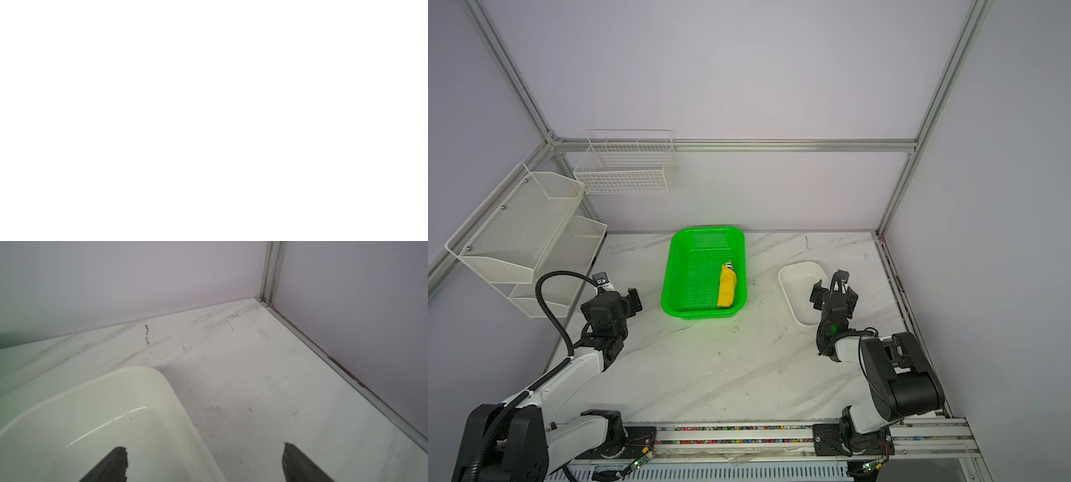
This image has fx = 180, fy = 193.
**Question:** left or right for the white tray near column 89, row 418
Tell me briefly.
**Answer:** My answer: left.

